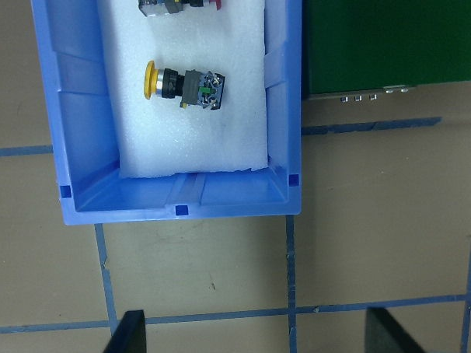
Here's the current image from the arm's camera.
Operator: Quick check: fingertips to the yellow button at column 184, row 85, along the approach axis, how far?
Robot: 21.3 centimetres.
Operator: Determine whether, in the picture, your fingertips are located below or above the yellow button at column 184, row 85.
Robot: The fingertips appear below the yellow button at column 184, row 85 in the picture.
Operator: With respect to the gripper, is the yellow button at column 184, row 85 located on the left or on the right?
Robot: Left, that's it.
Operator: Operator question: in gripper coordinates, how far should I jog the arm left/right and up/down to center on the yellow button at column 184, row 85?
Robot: You'd move 5.2 centimetres left and 13.8 centimetres up.
